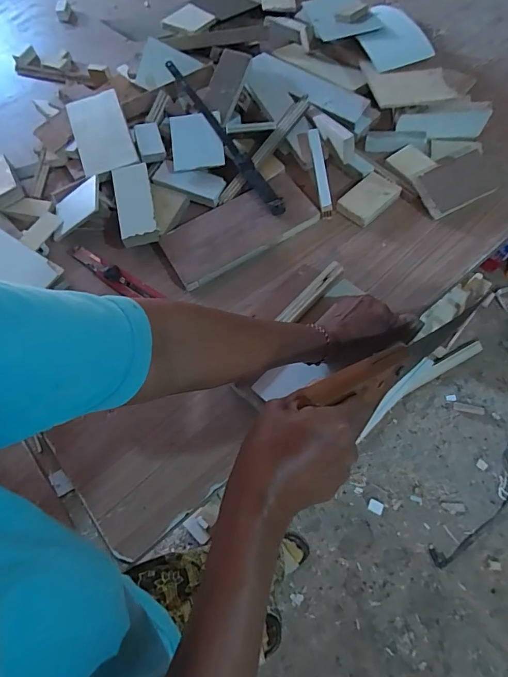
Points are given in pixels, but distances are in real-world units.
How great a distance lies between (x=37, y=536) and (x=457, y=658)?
1.175 metres

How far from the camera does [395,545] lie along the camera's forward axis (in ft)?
3.553

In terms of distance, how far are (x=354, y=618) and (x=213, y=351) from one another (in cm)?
100.7

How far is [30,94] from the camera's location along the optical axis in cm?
76.5

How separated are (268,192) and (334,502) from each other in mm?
879

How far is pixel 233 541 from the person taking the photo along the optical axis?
0.785 ft

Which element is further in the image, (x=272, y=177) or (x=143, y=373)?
(x=272, y=177)

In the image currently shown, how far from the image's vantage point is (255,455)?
26.2 cm

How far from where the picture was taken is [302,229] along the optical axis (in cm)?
57.7

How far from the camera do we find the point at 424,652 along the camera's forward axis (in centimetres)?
98.2

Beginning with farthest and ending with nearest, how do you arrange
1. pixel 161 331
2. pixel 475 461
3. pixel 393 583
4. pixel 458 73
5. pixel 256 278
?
pixel 475 461, pixel 393 583, pixel 458 73, pixel 256 278, pixel 161 331

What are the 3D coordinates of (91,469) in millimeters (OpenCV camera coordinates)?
(-185, 150, 471)

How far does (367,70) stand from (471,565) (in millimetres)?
1149

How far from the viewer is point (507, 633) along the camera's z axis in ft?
3.264

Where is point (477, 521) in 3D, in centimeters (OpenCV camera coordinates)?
(59.8, 48.9, 110.3)

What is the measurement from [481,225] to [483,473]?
0.864 metres

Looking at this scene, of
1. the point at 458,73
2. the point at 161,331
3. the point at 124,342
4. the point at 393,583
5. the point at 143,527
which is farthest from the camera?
the point at 393,583

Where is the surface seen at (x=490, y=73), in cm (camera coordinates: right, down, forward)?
(39.2, -44.0, 68.5)

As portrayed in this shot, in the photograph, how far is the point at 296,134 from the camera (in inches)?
24.16

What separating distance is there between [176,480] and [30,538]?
0.883 ft

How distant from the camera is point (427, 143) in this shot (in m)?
0.621

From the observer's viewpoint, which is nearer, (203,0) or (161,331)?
(161,331)

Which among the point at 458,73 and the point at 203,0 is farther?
the point at 203,0
